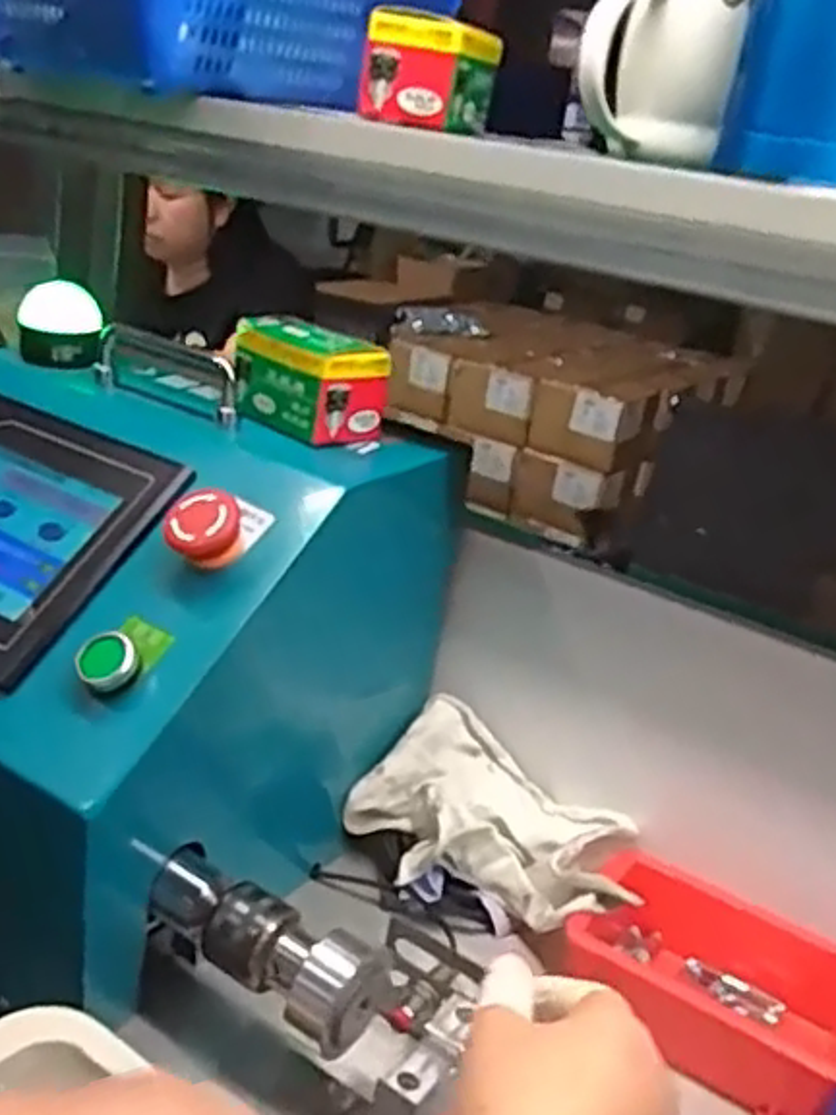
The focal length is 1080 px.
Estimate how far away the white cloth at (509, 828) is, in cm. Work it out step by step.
Opposite edges: (399, 737), (641, 904)
Actual span ≈ 17.7 cm
Span in the image = √((641 − 399)² + (904 − 737)²) = 294 px
Depth = focal length × actual span ÷ span in the image = 1080 × 17.7 ÷ 294 = 65.0 cm
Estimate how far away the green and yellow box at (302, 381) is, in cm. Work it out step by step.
Opposite edges: (235, 373), (391, 373)
Actual span ≈ 9.0 cm
Span in the image = 391 − 235 = 156 px
Depth = focal length × actual span ÷ span in the image = 1080 × 9.0 ÷ 156 = 62.3 cm
